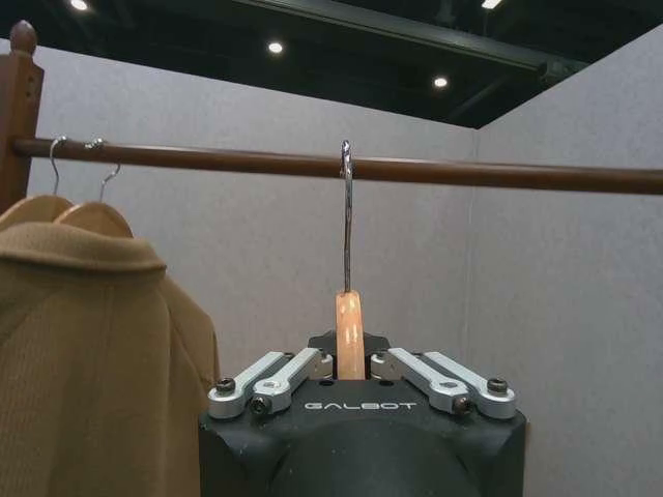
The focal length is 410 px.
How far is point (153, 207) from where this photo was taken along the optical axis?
37.31 inches

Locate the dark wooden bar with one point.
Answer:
(312, 165)

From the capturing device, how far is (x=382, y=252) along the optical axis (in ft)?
3.436

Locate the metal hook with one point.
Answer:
(347, 212)
